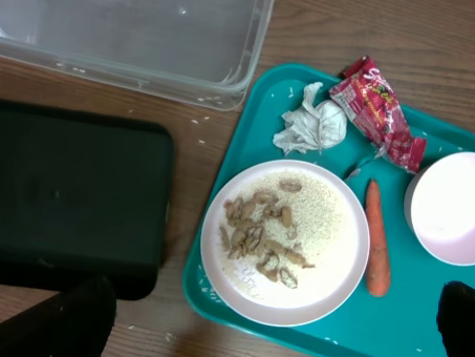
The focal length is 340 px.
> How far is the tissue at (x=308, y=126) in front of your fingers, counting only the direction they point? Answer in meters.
About 0.274 meters, forward only.
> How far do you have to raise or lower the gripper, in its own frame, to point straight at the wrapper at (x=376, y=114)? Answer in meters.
Move 0.031 meters down.
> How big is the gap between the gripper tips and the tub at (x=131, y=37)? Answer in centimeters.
Looks like 37.2 centimeters.
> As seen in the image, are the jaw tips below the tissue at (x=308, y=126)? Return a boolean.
True.
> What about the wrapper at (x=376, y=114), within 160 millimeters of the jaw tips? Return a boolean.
False
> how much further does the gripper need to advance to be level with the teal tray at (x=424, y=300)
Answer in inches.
Looks like 9.0 inches.
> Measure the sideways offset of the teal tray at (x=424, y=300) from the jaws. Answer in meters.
I'd say 0.176 meters right.
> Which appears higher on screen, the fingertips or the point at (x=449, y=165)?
In the photo, the point at (x=449, y=165) appears higher than the fingertips.
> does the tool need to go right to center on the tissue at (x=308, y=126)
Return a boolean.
True
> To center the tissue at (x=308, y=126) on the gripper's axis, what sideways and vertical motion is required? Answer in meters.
Shift 0.032 meters right and 0.041 meters down.
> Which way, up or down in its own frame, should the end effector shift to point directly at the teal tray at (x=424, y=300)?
The gripper should go down.
